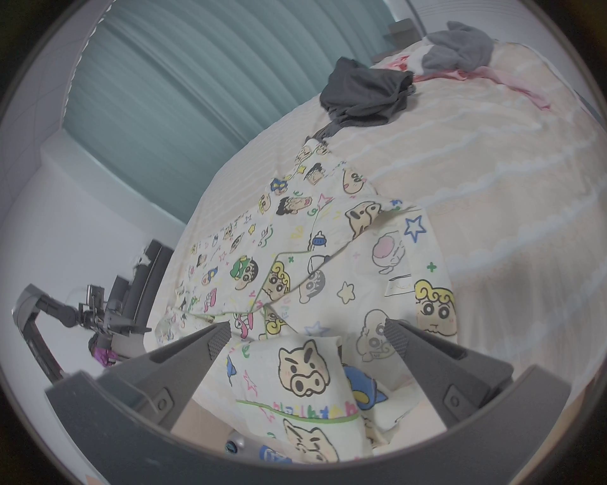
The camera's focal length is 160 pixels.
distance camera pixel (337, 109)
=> 36.6 cm.
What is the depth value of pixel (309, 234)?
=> 22.9 cm.
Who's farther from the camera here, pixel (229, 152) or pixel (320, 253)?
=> Pixel (229, 152).
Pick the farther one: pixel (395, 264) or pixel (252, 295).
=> Pixel (252, 295).
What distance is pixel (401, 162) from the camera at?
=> 19.4 cm.
